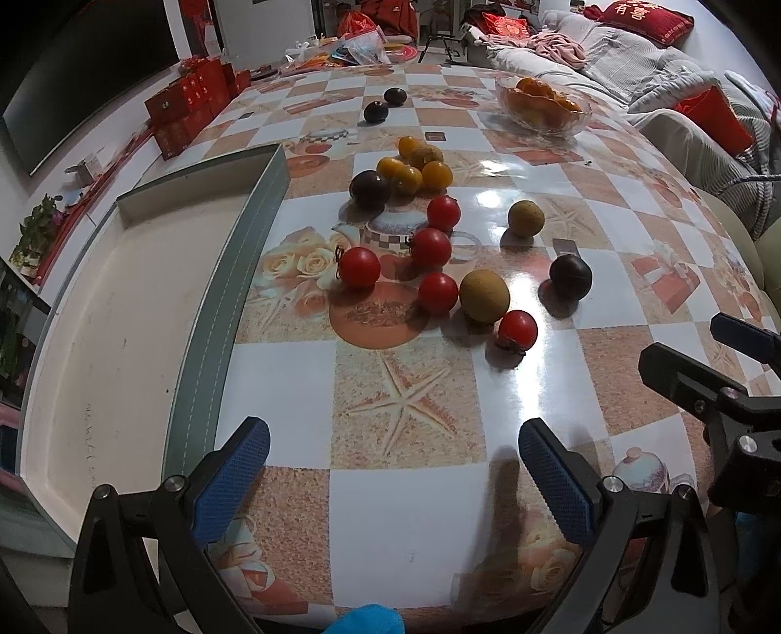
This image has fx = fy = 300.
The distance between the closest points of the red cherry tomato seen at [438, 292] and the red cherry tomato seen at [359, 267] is 2 centimetres.
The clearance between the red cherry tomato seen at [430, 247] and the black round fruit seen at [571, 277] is 6 centimetres.
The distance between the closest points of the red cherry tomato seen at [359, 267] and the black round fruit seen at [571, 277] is 10 centimetres.
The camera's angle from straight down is 33 deg.
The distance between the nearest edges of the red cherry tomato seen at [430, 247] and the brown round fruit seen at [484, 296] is 2 centimetres.
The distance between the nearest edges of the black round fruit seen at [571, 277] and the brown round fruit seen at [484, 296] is 4 centimetres.
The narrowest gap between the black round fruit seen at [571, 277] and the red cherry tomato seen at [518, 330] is 3 centimetres.
